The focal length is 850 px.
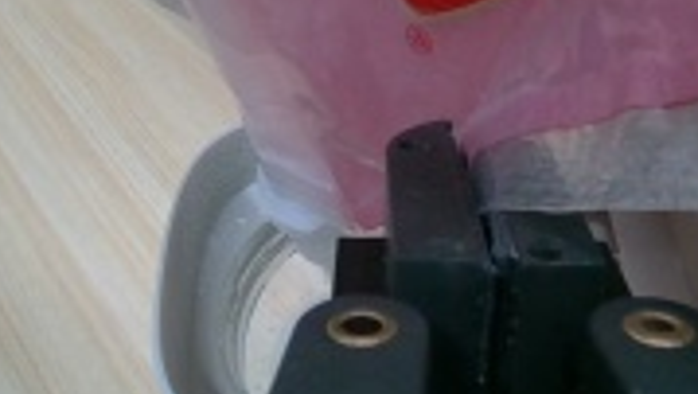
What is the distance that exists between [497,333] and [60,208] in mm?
255

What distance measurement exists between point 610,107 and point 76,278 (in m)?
0.235

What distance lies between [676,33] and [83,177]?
26.8 cm

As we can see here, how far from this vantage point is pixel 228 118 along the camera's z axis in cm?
32.3

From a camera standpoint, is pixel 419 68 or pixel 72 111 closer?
pixel 419 68

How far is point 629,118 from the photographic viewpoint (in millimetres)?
88

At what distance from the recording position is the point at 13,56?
36.4 centimetres

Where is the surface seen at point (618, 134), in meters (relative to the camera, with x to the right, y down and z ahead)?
(0.029, -0.007, 0.090)

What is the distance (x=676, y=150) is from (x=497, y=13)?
30mm

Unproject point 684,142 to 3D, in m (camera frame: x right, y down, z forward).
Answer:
(0.034, -0.006, 0.085)

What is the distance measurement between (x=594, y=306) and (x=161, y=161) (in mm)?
255

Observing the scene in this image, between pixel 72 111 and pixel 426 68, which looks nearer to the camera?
pixel 426 68

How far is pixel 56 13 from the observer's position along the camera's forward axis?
0.378 m

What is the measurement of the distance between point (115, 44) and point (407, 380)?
1.047ft

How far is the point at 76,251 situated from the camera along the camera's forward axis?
29.7 cm

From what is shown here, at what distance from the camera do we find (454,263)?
8.0 cm

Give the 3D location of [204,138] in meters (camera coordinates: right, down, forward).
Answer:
(-0.053, -0.022, 0.319)

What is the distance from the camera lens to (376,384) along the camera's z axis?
2.62 inches

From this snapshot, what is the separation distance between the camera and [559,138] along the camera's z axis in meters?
0.097

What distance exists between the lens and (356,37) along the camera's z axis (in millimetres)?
132
